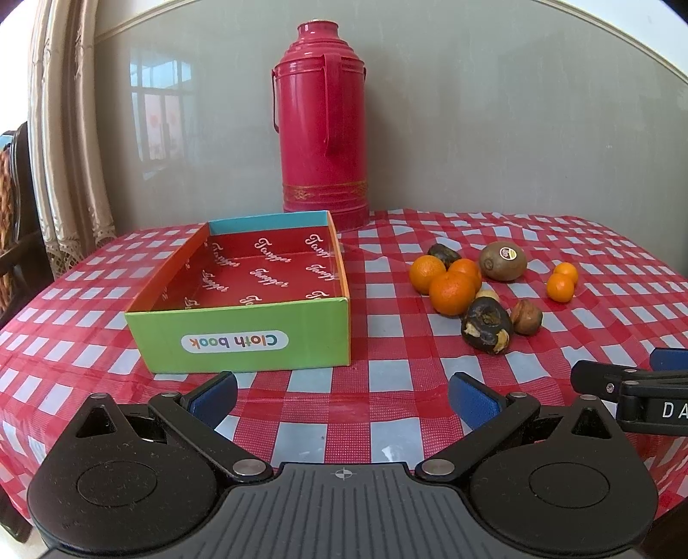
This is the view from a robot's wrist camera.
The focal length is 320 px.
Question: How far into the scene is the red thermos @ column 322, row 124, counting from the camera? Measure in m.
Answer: 0.415 metres

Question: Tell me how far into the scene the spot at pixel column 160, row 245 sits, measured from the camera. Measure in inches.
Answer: 19.8 inches

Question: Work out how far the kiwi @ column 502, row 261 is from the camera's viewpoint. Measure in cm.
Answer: 31.9 centimetres

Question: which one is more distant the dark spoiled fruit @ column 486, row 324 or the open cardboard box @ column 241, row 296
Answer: the open cardboard box

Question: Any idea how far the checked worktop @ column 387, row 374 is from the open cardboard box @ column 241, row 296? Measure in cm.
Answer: 18.1 centimetres

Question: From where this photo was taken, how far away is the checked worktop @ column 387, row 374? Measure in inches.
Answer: 8.8 inches

